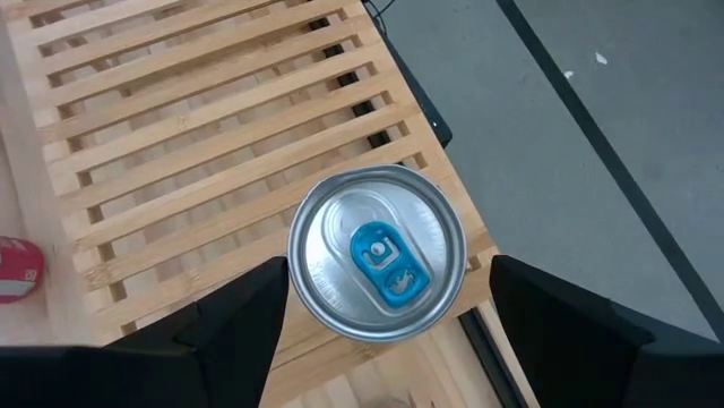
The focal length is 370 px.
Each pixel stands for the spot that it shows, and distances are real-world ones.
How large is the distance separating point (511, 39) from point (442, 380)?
1.58m

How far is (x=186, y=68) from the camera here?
27.5 cm

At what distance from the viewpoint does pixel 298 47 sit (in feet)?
0.93

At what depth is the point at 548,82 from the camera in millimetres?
1508

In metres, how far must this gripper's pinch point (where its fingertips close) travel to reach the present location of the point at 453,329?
0.32

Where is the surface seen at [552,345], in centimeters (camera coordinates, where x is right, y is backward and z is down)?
(4.2, -7.9, 3.0)

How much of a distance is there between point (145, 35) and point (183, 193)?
0.13m

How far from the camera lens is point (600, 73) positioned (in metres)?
1.53

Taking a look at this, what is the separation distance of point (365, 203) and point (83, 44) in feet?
0.96

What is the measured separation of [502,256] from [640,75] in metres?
1.94

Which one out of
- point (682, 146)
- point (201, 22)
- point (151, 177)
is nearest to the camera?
point (151, 177)

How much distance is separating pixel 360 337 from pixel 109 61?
0.29m

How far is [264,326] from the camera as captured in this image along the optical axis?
8.5 cm

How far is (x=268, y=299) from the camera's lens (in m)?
0.09

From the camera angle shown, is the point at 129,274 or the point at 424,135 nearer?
the point at 129,274

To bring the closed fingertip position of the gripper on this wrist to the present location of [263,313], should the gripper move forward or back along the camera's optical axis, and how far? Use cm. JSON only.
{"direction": "back", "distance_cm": 2.5}

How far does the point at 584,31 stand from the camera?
1590mm

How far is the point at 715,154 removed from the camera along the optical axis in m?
1.47

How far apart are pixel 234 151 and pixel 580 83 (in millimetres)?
1685

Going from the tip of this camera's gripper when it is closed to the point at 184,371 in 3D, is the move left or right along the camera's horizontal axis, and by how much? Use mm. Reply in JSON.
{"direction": "left", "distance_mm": 36}

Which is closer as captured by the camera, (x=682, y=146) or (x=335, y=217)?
(x=335, y=217)

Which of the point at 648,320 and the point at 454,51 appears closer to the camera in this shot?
the point at 648,320

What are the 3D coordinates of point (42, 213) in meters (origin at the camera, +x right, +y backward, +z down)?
(-0.351, -0.404, 0.007)

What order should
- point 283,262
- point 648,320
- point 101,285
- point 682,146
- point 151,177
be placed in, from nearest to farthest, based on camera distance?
point 648,320
point 283,262
point 101,285
point 151,177
point 682,146

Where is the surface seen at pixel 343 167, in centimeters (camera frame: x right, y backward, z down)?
(-1.0, -26.1, -2.8)

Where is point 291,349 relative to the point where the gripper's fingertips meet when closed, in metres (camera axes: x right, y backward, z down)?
(-0.052, -0.117, 0.070)

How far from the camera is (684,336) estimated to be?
0.06 m
